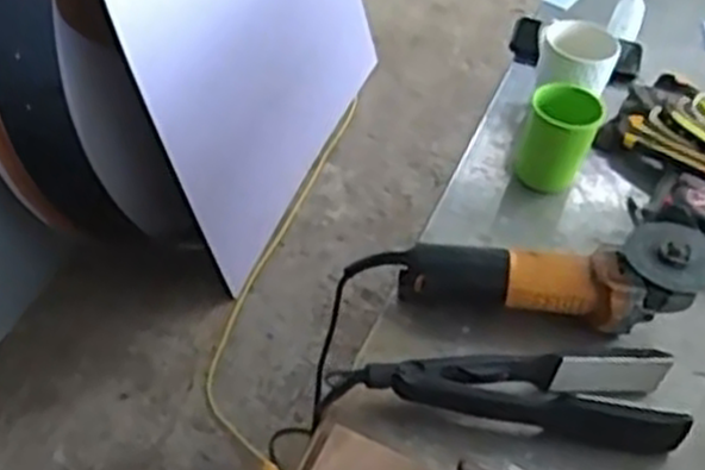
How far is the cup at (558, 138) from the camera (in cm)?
103.2
